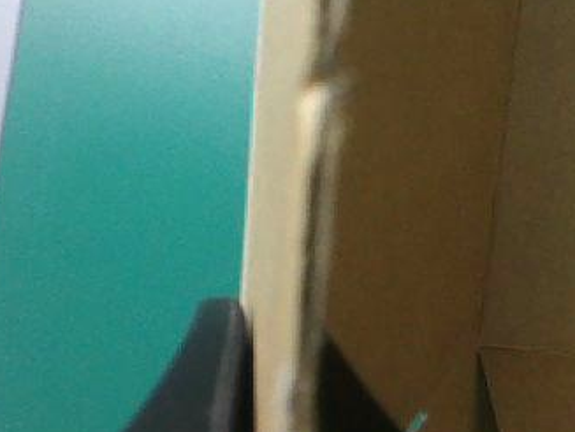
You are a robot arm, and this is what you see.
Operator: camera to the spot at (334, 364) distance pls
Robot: 0.098m from the camera.
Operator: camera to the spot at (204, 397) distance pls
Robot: 0.091m from the camera.
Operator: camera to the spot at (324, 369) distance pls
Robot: 0.097m from the camera.
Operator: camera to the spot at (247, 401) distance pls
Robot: 0.098m from the camera.
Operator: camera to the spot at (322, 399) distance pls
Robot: 0.091m from the camera.
